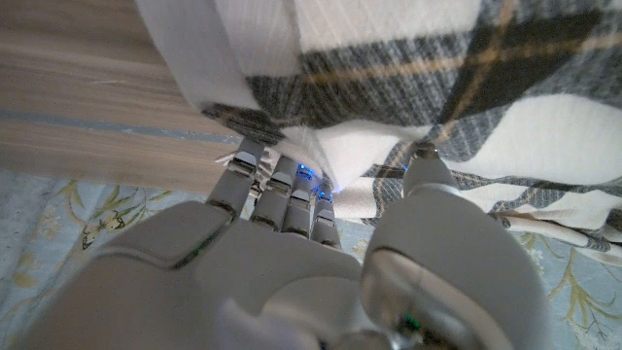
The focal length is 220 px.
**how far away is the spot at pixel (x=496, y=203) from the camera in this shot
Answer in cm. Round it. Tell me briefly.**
Somewhere near 28 cm.

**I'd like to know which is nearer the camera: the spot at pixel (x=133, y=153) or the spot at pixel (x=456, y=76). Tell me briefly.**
the spot at pixel (x=456, y=76)

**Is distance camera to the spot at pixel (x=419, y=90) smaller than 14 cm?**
Yes.

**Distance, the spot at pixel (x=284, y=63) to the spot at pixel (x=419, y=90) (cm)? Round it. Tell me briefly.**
Around 5 cm.

